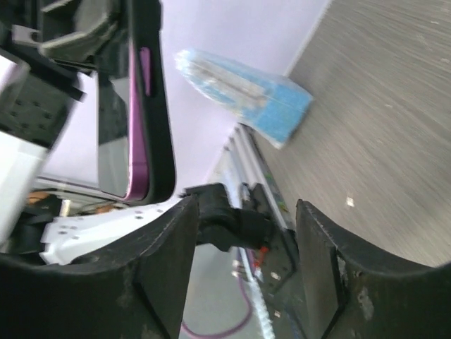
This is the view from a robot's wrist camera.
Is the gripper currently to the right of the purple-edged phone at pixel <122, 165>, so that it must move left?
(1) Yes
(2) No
(1)
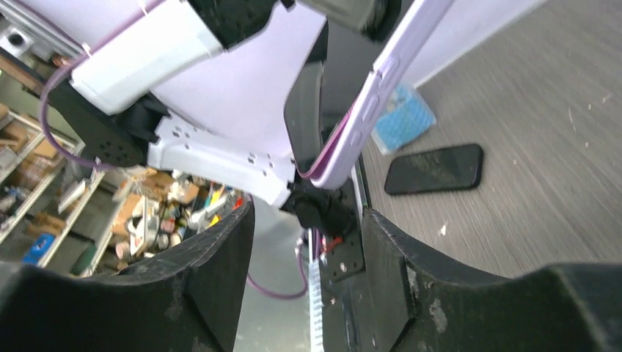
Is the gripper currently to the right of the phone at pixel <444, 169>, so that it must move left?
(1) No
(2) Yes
(1)
